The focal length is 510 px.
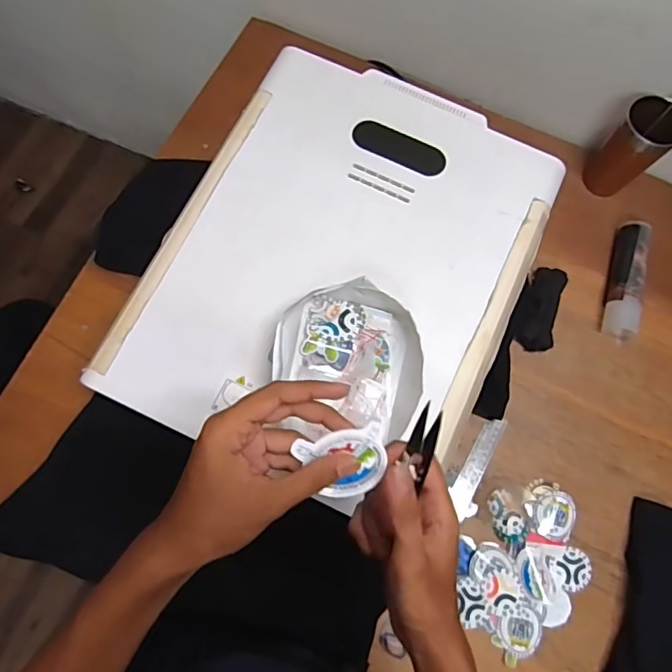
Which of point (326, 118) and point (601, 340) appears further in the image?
point (601, 340)

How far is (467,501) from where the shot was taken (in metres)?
0.699

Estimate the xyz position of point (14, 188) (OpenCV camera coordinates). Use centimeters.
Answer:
(-105.4, -48.3, 168.3)

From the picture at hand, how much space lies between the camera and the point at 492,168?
0.638 metres

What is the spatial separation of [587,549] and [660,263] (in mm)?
446

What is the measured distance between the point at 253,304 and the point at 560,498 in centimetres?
48.9

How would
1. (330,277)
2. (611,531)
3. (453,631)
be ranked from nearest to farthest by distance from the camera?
(453,631)
(330,277)
(611,531)

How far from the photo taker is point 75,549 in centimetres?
58.1

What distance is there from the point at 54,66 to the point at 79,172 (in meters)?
0.497

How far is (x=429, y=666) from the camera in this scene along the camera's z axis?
34.4 centimetres

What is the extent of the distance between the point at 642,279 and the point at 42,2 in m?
2.048

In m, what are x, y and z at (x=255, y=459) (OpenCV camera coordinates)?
(-0.056, 0.087, 0.360)

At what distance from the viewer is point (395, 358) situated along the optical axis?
570 mm

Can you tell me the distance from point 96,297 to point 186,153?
0.276m

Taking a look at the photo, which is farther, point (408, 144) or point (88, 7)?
point (88, 7)

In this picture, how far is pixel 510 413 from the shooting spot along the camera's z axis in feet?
2.422

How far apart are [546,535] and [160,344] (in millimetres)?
557

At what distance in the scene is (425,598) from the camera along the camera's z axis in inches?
13.24

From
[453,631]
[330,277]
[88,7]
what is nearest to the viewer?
[453,631]

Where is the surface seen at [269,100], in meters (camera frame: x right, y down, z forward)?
(-0.085, -0.304, 0.663)

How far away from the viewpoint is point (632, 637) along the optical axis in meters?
0.656

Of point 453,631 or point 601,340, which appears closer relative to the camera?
point 453,631

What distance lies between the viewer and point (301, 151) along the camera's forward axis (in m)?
0.636
